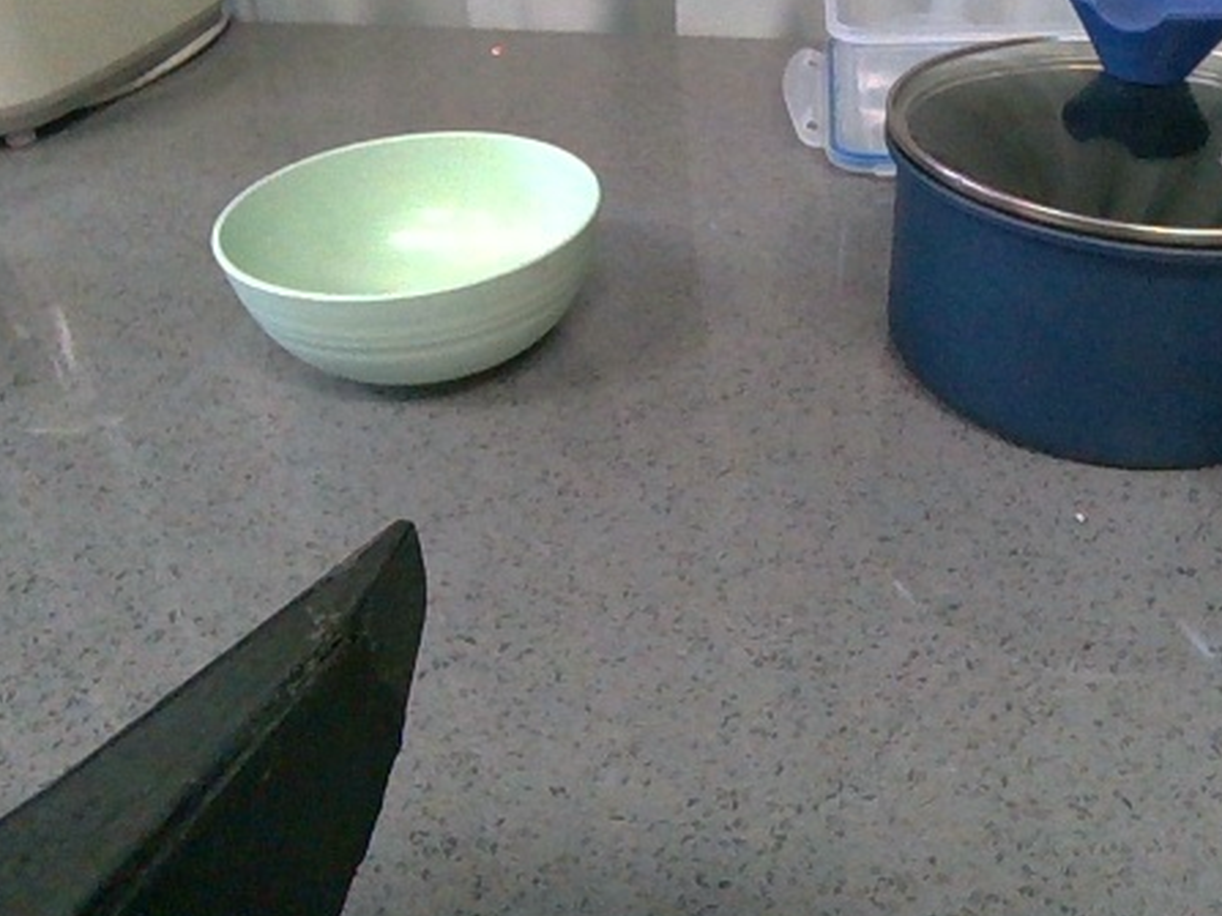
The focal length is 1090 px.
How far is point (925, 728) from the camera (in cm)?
26.0
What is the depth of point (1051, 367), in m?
0.328
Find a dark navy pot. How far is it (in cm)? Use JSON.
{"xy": [1144, 255], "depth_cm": 29.3}
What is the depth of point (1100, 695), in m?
0.268
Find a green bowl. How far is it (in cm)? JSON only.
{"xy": [408, 255], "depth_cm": 43.2}
